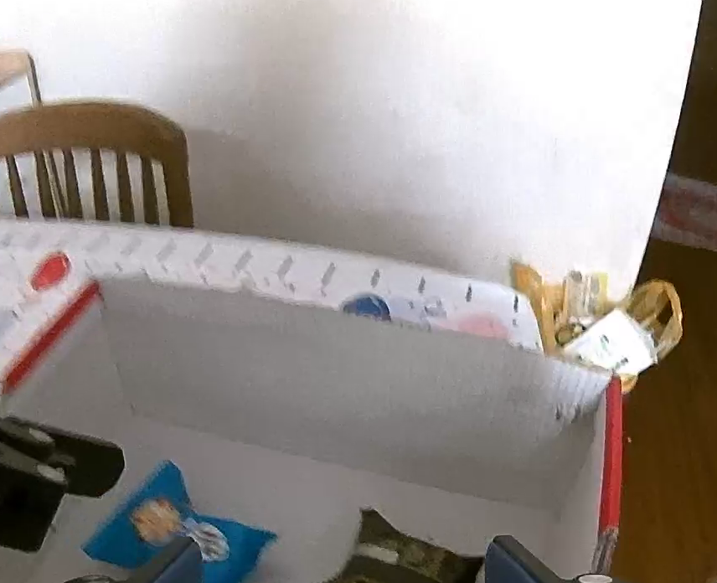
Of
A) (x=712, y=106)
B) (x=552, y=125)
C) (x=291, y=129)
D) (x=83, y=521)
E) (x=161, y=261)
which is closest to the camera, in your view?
(x=83, y=521)

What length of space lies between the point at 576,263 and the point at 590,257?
3.2cm

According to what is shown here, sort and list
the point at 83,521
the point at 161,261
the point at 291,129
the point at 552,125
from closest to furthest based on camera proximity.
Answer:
the point at 83,521, the point at 161,261, the point at 552,125, the point at 291,129

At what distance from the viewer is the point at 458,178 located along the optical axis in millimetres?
1158

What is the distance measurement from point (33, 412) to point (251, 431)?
127 millimetres

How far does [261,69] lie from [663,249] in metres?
1.609

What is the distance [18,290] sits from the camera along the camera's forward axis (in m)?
0.500

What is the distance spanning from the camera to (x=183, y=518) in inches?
10.96

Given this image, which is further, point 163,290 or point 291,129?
point 291,129

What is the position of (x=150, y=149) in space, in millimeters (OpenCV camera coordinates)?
(-280, -201, 813)

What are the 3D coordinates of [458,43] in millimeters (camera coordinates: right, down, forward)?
(170, -431, 1015)

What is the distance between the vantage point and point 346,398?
1.045 feet

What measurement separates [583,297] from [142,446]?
100.7 centimetres

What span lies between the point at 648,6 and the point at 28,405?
3.413ft

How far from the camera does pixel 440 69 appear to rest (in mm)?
1050

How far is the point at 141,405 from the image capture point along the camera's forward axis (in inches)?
14.59

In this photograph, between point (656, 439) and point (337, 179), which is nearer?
point (337, 179)

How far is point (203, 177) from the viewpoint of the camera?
127.0cm

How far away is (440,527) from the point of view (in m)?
0.311

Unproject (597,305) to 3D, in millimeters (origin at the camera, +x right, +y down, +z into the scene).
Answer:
(468, 15, 1174)

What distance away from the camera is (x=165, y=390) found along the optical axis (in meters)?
0.355

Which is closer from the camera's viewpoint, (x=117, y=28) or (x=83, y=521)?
(x=83, y=521)

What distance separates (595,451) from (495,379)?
0.192 ft
